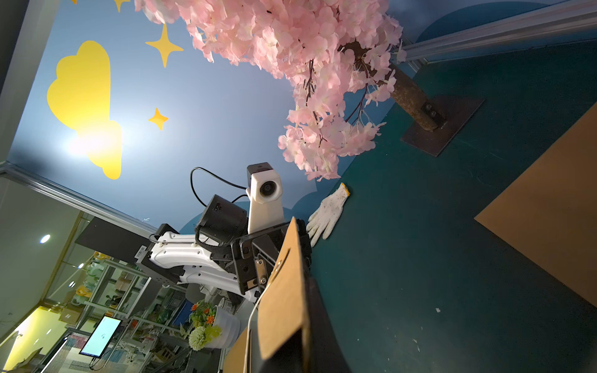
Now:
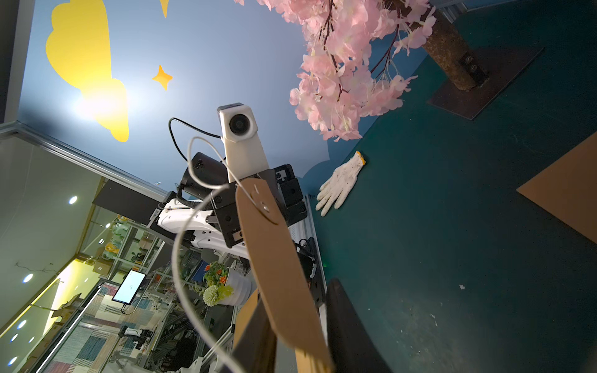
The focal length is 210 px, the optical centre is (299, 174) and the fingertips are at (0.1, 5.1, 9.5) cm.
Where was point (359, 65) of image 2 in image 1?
[336, 117]
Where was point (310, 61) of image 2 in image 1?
[295, 114]
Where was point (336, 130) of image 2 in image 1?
[319, 171]
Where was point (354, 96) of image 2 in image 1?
[332, 142]
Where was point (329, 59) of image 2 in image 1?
[310, 113]
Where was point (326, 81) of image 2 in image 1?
[308, 131]
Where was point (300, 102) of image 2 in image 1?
[287, 147]
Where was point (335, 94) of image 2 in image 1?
[316, 141]
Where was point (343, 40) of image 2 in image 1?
[321, 100]
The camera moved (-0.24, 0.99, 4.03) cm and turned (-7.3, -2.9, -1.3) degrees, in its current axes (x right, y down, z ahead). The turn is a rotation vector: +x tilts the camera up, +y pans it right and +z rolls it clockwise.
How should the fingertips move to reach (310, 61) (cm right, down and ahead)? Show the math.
Same point in image 1: (295, 114)
Lens distortion: small, but non-square pixels can throw off triangulation
Depth ≈ 27.7 cm
Right of the camera ≈ 1.5 cm
Down from the camera ≈ -13.9 cm
Offset = (right, down, depth) − fingertips = (1.5, -13.9, 27.7) − (0.1, 5.1, 9.5) = (1.4, -19.0, 18.2) cm
If I closed now, would that point be between the fingertips? no
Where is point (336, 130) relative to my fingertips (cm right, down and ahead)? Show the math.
Same point in image 1: (319, 171)
Lens distortion: small, but non-square pixels can throw off triangulation
Depth ≈ 29.2 cm
Right of the camera ≈ 5.2 cm
Down from the camera ≈ -5.7 cm
Offset = (right, down, depth) − fingertips = (5.2, -5.7, 29.2) − (0.1, 5.1, 9.5) = (5.1, -10.8, 19.7) cm
If I closed now, would that point be between the fingertips? no
